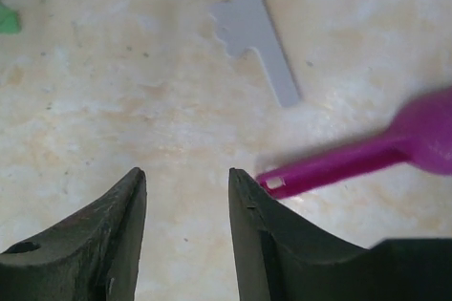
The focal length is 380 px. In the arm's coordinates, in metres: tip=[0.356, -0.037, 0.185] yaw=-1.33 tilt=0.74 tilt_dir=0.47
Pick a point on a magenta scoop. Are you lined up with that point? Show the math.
Magenta scoop: at (448, 132)
Where the gripper would land if lowered straight down: (234, 119)
Offset right in the image ~ 0.151 m
Offset up in the image ~ 0.001 m
Image right, in the arm's axes = (cos(yaw), sin(yaw)) = (cos(-1.33), sin(-1.33)) = (0.238, -0.971)
Image up, in the arm's axes = (-sin(yaw), cos(yaw)) = (0.971, 0.238)
Move = offset right * image right + offset up * image up = 0.151 * (0.238, -0.971) + 0.001 * (0.971, 0.238) = (0.037, -0.146) m
New position = tip + move = (0.356, -0.037) + (0.037, -0.146) = (0.393, -0.183) m
Distance to move = sqrt(0.037**2 + (-0.146)**2) = 0.151 m
Lined up (within 0.02 m)? 0.151 >= 0.02, so no
